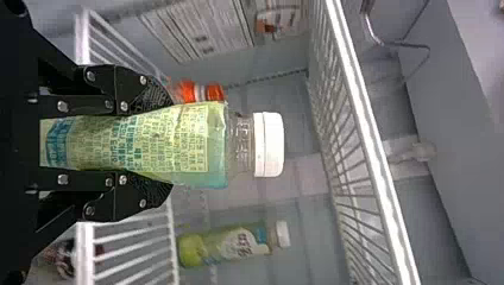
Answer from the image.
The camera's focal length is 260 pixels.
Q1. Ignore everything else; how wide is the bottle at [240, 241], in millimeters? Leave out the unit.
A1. 51

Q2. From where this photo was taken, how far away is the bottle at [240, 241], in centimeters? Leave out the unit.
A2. 38.8

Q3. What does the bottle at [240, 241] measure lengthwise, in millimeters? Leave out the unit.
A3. 172

